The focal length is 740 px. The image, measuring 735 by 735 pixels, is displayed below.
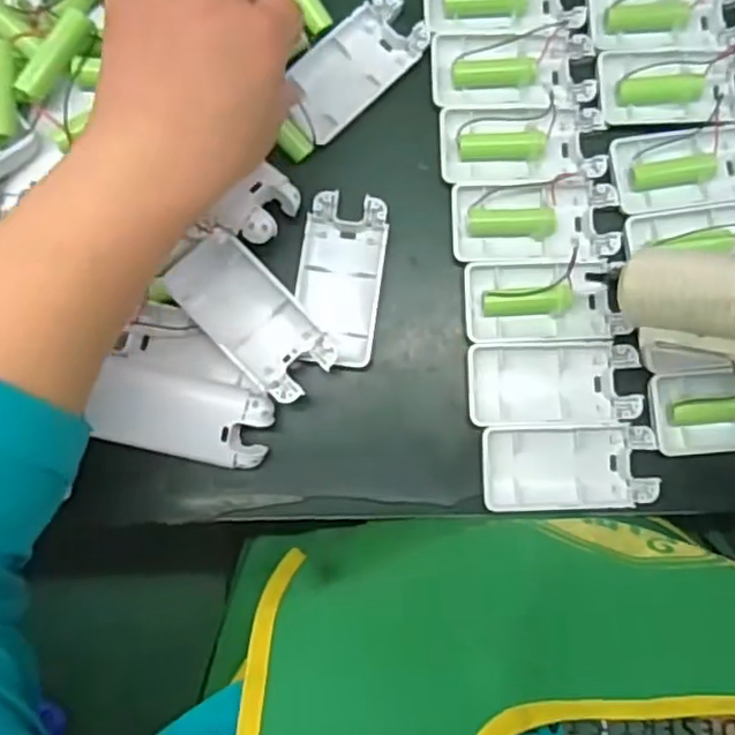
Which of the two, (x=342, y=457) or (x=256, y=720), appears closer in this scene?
(x=256, y=720)

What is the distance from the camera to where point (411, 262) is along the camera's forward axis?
420 millimetres

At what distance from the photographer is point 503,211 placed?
413 millimetres

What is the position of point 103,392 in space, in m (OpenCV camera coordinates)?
(-0.135, 0.012, 0.399)

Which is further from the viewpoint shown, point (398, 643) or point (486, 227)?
point (486, 227)

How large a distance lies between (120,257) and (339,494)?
0.592 ft

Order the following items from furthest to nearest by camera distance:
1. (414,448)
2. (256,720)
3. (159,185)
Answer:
(414,448) → (159,185) → (256,720)

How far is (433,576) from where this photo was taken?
298 mm

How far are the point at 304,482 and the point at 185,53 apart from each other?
226mm

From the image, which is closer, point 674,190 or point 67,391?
point 67,391

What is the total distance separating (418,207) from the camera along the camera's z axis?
0.419m

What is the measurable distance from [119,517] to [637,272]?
0.964 feet

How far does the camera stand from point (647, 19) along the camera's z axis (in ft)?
1.367

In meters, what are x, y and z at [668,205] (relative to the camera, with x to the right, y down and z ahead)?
(0.175, -0.094, 0.411)

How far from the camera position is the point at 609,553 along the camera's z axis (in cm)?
31.4

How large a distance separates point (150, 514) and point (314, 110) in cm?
24.1

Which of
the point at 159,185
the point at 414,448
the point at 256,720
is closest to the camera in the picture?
the point at 256,720

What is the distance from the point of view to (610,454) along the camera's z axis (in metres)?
0.411

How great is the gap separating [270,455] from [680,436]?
0.230 meters

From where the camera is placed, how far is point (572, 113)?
415 mm

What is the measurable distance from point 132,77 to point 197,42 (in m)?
0.032

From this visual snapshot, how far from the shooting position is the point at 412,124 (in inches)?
16.77

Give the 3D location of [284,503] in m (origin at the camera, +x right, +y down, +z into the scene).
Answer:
(-0.044, 0.073, 0.416)
